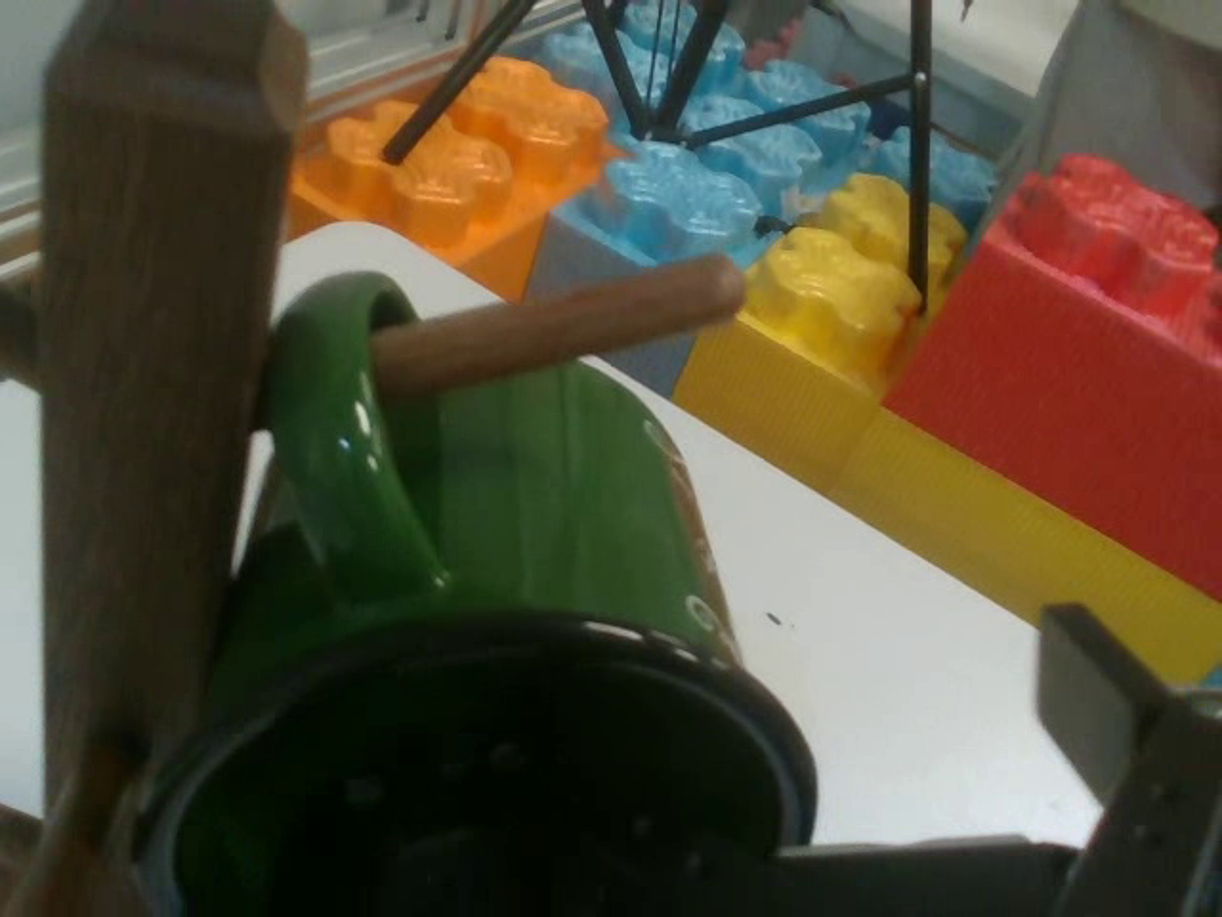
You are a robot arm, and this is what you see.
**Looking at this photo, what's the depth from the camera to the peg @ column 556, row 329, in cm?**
Around 13.9 cm.

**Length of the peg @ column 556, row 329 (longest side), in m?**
Roughly 0.046 m.

